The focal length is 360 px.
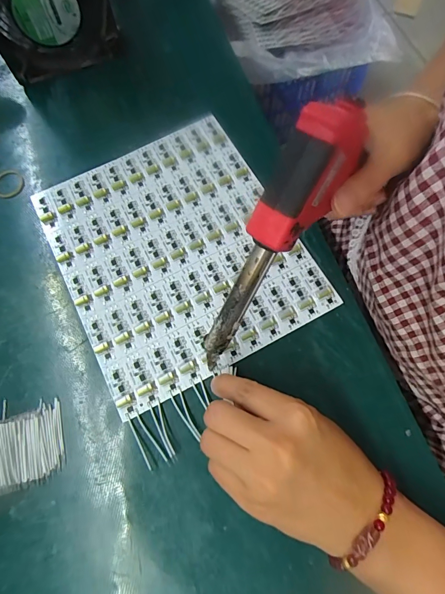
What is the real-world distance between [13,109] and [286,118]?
0.758 metres

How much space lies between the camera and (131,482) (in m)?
0.262

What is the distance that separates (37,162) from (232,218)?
0.671ft

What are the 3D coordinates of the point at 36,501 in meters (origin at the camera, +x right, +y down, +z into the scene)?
(-0.133, 0.146, 0.260)

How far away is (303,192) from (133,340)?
0.582ft

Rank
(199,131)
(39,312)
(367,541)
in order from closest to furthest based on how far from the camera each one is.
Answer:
1. (367,541)
2. (39,312)
3. (199,131)

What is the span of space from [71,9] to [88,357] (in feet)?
1.096

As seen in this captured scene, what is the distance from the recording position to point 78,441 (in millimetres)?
273

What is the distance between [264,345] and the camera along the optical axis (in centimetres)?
29.2

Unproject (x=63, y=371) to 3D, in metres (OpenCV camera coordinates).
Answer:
(-0.127, 0.060, 0.290)

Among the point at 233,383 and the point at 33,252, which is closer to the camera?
the point at 233,383

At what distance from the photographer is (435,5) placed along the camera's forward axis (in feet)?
4.646

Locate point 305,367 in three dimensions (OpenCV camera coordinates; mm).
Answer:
(66, 56, 285)

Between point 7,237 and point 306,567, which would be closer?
point 306,567

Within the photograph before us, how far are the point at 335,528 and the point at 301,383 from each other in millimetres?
99

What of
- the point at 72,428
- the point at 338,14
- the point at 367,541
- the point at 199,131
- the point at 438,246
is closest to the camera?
the point at 367,541

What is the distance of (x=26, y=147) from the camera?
1.206ft

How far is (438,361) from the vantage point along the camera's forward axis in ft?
0.887

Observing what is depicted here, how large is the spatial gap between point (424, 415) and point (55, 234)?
1.301 ft

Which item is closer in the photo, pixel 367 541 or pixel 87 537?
pixel 367 541

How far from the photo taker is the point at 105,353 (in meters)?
0.293

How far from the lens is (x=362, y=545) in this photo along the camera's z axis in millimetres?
200

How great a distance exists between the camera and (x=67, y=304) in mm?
310
